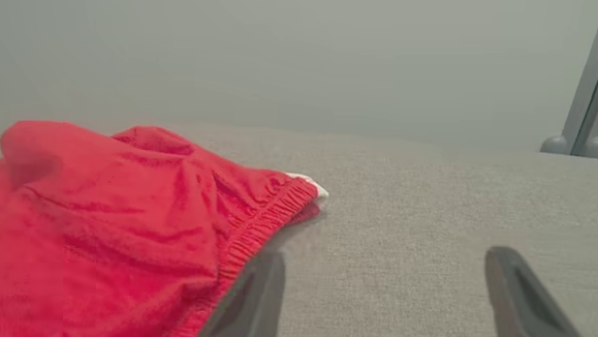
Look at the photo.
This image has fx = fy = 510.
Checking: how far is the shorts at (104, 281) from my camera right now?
I'd estimate 0.249 meters.
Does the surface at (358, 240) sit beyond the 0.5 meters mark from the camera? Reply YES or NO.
NO
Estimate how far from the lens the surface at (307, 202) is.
0.303 meters, roughly.
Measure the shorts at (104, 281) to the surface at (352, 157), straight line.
The distance is about 0.218 meters.
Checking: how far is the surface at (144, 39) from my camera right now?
Somewhere near 0.768 meters.
